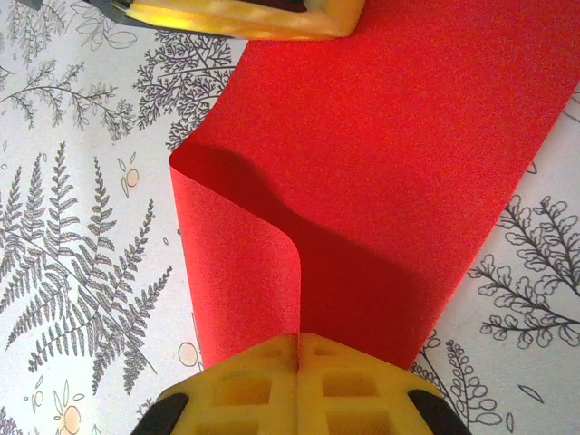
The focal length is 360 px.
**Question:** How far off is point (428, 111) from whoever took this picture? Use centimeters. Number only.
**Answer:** 9.0

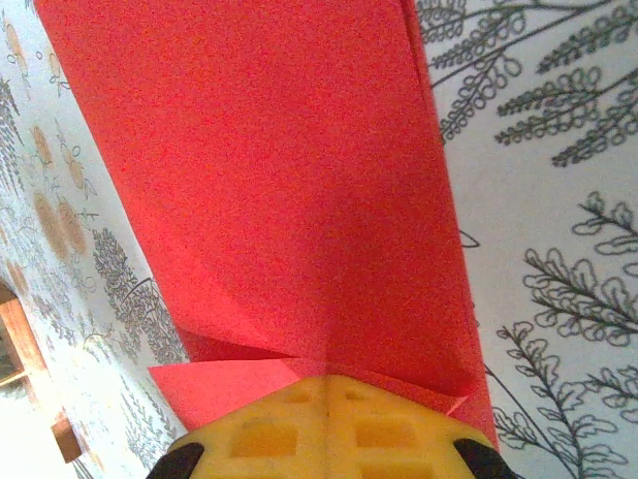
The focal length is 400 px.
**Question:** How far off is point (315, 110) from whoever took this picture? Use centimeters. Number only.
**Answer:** 6.9

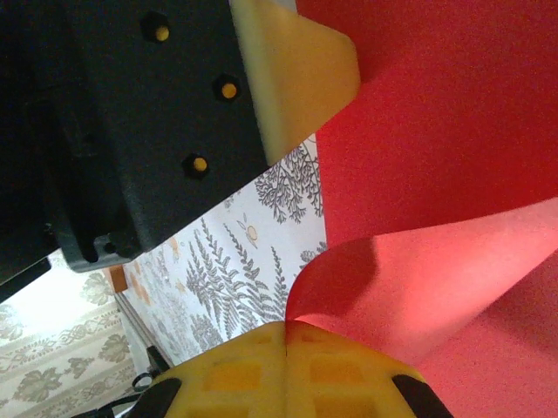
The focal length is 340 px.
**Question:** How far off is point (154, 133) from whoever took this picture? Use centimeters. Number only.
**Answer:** 7.1

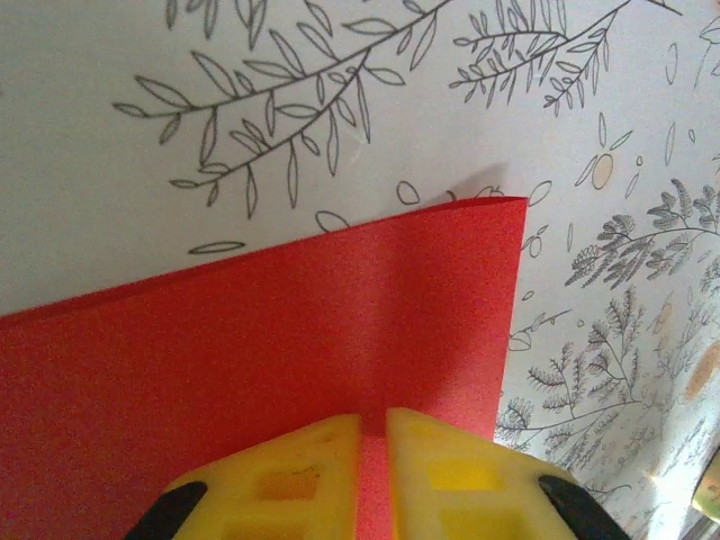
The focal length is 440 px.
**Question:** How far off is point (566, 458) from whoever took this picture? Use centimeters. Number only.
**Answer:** 17.2

